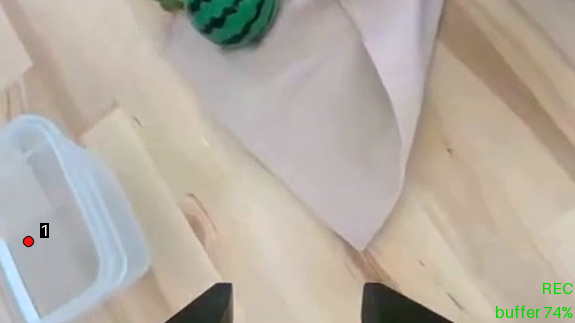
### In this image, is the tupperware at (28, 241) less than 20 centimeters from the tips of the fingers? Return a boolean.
False

